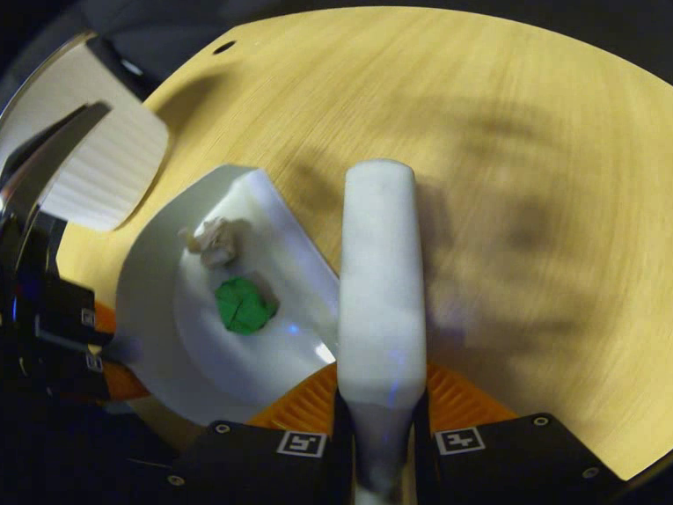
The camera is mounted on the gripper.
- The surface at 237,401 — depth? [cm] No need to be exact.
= 18
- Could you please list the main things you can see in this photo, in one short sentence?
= There is a round table, a dustpan-like scoop holding two crumpled pieces, a ribbed container, a long handle-like object and black and orange gripper parts.
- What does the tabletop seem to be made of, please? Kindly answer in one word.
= Wood
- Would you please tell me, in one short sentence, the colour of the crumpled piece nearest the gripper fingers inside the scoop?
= That crumpled piece is green.
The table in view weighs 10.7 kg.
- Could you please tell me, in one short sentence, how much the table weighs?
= The table weighs 10.7 kg.
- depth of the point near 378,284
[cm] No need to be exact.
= 11
